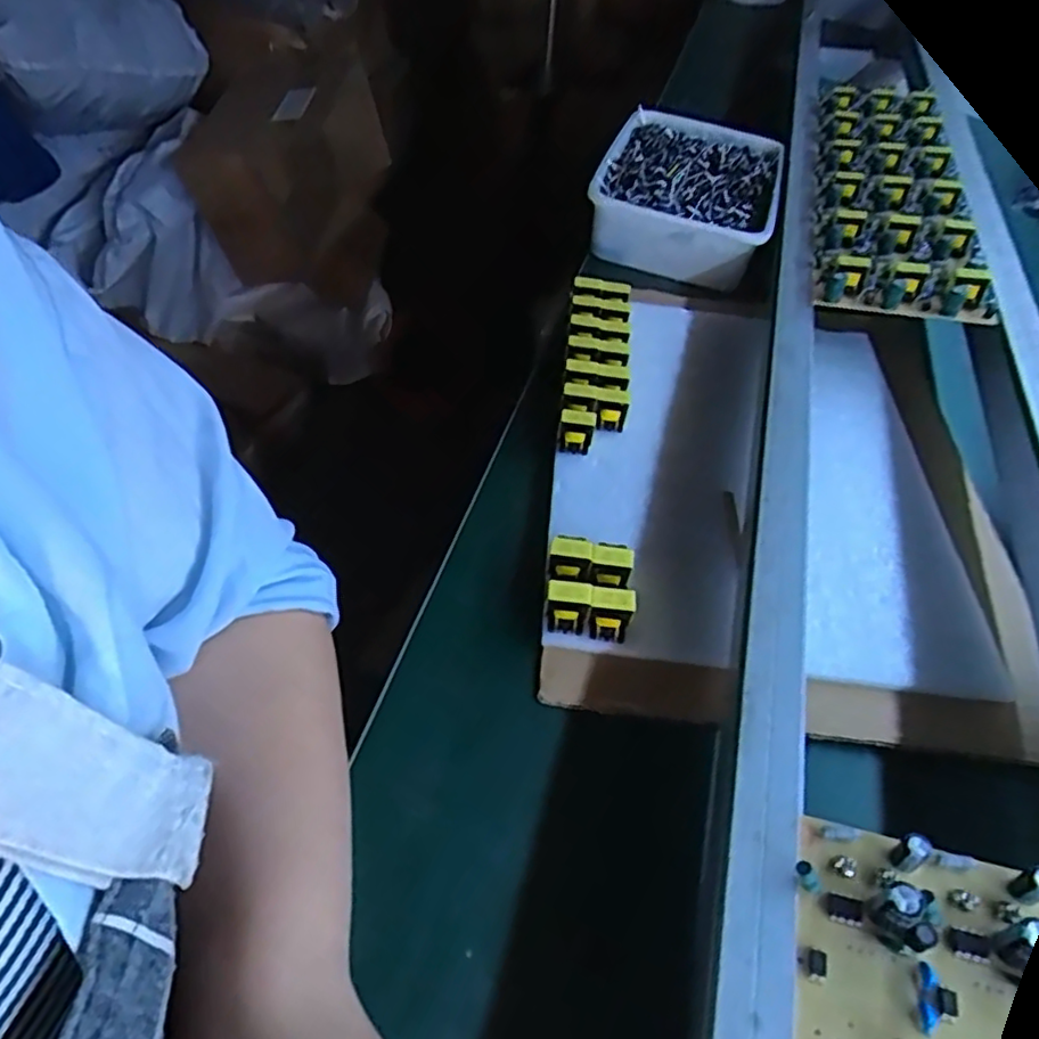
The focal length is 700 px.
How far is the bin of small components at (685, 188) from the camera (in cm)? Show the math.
Edge pixels: (591, 180), (775, 226)
Actual size ≈ 17.2 cm
Size in the image = √((775 − 591)² + (226 − 180)²) = 190 px
Depth = focal length × actual size / size in the image = 700 × 17.2 / 190 = 63.4 cm
